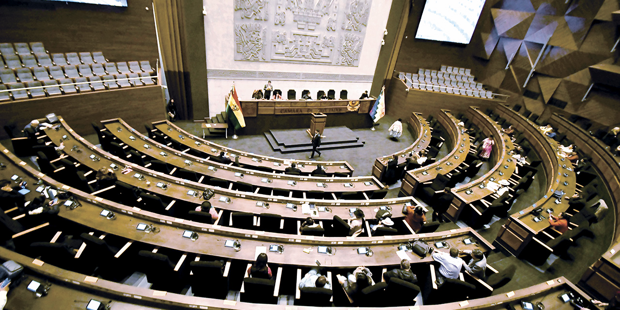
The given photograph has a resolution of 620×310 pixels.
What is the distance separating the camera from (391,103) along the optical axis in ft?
46.2

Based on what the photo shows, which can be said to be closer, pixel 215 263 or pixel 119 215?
pixel 215 263

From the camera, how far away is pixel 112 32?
8781mm

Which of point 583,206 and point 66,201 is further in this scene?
point 583,206

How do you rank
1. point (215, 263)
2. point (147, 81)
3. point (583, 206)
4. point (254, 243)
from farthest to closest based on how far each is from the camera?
point (147, 81), point (583, 206), point (254, 243), point (215, 263)

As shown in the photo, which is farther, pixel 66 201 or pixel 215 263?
pixel 66 201

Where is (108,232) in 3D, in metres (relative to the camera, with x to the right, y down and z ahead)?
(-2.94, 1.13, 3.75)

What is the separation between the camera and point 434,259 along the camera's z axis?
403cm

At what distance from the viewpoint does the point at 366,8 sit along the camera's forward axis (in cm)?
1169

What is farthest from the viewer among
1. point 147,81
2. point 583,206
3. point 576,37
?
point 576,37

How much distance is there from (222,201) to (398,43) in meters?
12.6

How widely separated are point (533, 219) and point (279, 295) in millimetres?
5420

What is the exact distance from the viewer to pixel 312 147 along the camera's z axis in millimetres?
9641

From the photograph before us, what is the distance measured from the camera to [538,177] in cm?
862

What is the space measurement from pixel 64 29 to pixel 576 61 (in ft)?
64.0

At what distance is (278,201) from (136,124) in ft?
22.6

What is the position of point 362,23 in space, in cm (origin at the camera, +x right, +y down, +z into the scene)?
(246, -614, 1199)

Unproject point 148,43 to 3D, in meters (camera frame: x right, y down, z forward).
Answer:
(-6.01, -4.15, 9.55)

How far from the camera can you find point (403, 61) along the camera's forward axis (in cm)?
1423

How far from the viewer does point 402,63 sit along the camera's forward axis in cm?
1427

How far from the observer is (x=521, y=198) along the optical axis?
744cm

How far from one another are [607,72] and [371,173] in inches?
399

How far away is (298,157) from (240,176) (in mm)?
3403
